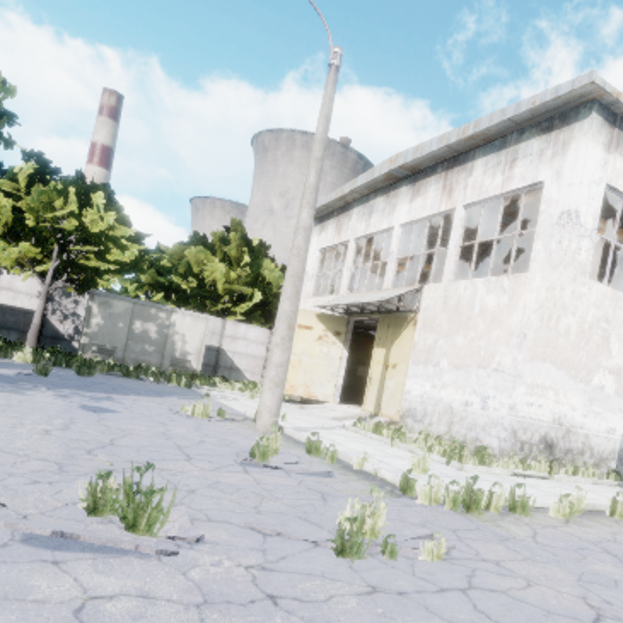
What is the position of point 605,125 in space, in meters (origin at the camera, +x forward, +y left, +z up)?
(14.17, -7.83, 4.90)

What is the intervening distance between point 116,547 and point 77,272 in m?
23.9

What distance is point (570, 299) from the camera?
13589 mm

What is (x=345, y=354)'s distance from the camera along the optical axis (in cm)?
2445

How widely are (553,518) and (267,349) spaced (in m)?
27.7

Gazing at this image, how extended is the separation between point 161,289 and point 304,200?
25.0 meters

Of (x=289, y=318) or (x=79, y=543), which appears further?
(x=289, y=318)

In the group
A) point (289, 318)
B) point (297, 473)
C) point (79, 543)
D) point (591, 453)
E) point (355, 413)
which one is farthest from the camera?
point (355, 413)

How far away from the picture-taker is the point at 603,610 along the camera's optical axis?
3.87m

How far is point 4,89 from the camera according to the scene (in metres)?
15.2

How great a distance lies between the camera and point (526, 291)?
14.6 m

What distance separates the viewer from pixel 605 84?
13567 millimetres

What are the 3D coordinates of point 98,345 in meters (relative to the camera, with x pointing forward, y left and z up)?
(27.65, 9.67, -1.84)

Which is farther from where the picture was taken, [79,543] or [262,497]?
[262,497]

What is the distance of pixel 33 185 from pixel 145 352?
827 cm

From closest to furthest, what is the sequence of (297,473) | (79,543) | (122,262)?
1. (79,543)
2. (297,473)
3. (122,262)

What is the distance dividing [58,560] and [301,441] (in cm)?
841

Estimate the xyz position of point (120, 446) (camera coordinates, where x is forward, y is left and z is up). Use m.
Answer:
(7.98, 2.59, -1.93)

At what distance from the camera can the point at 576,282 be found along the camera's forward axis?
1367cm

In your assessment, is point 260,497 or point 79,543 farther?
point 260,497

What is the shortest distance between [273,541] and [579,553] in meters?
3.62

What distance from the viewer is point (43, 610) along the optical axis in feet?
9.69

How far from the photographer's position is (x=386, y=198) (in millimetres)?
23775
